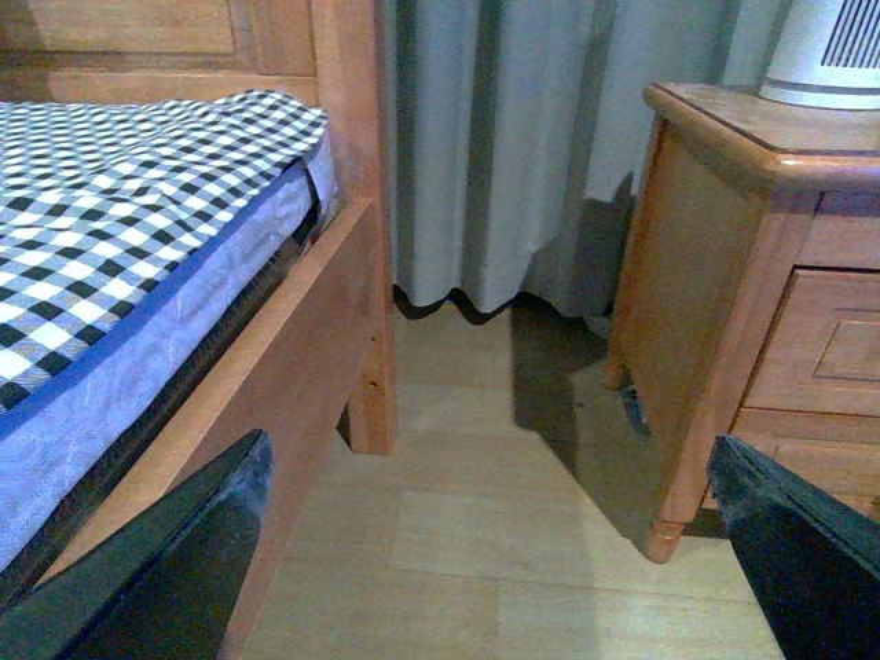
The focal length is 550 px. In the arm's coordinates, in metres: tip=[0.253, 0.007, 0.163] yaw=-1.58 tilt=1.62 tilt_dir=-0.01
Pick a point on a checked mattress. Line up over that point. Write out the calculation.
Checked mattress: pixel (125, 206)
Where the gripper would land: below the picture
Error right in the picture ≈ -0.174 m
Error up in the picture ≈ 0.207 m
Picture right, in the arm's axes = (cos(yaw), sin(yaw)) = (cos(-1.58), sin(-1.58)) = (-0.009, -1.000)
Picture up, in the arm's axes = (-sin(yaw), cos(yaw)) = (1.000, -0.009)
Move = error right · picture right + error up · picture up = -0.174 · (-0.009, -1.000) + 0.207 · (1.000, -0.009) = (0.209, 0.172) m
Target = tip + move = (0.253, 0.007) + (0.209, 0.172) = (0.462, 0.179) m
Length of the move = √(0.209² + 0.172²) = 0.271 m
Lined up before the move (within 0.02 m)? 0.271 ≥ 0.02, so no
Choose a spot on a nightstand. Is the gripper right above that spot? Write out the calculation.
Nightstand: pixel (743, 248)
Where the gripper would land: below the picture
Error right in the picture ≈ 0.248 m
Error up in the picture ≈ 0.360 m
Picture right, in the arm's axes = (cos(yaw), sin(yaw)) = (cos(-1.58), sin(-1.58)) = (-0.009, -1.000)
Picture up, in the arm's axes = (-sin(yaw), cos(yaw)) = (1.000, -0.009)
Move = error right · picture right + error up · picture up = 0.248 · (-0.009, -1.000) + 0.360 · (1.000, -0.009) = (0.358, -0.251) m
Target = tip + move = (0.253, 0.007) + (0.358, -0.251) = (0.611, -0.244) m
Length of the move = √(0.358² + (-0.251)²) = 0.437 m
Lined up (within 0.02 m)? 0.437 ≥ 0.02, so no
